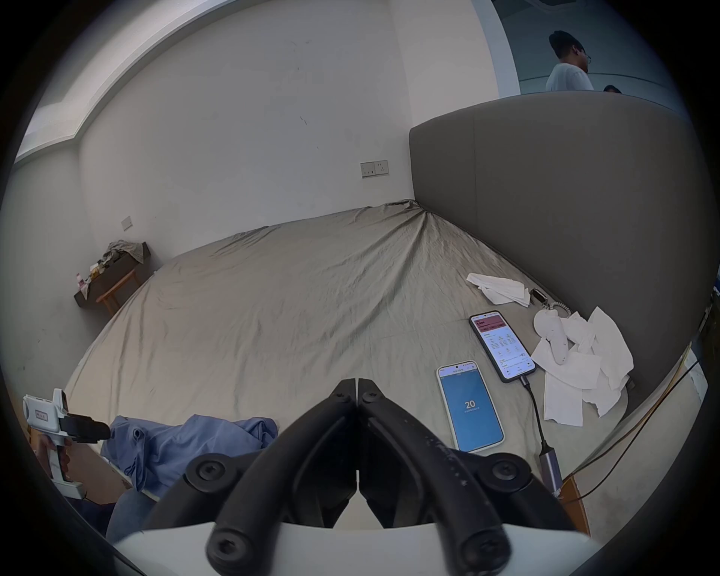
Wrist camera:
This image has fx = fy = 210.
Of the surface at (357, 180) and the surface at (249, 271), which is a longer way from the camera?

surface at (357, 180)

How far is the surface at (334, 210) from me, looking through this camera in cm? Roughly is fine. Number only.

135

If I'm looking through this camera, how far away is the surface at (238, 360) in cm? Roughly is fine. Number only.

39

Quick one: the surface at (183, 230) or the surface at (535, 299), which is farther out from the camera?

surface at (183, 230)

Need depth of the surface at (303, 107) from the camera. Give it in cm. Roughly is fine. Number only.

97

